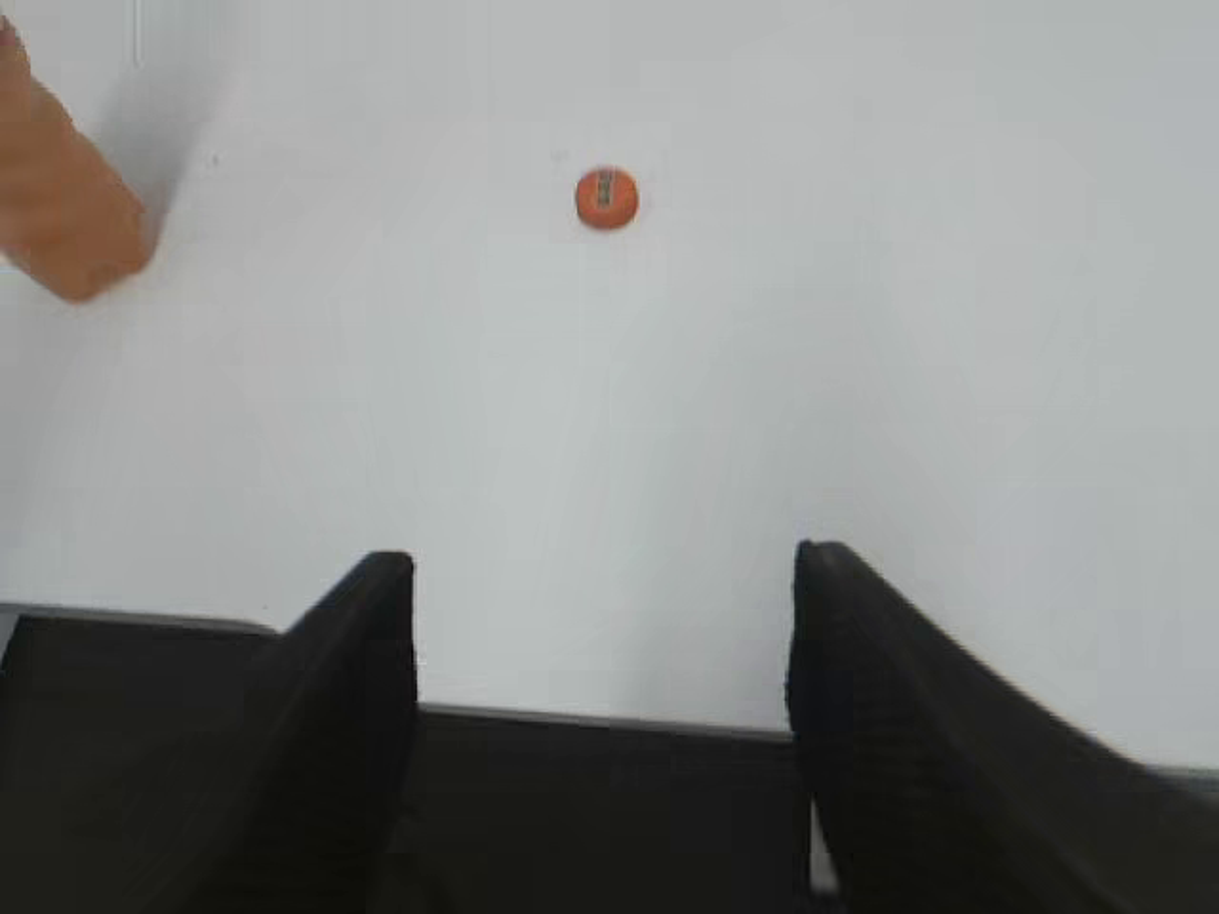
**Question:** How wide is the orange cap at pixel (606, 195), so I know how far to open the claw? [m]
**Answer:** 0.026

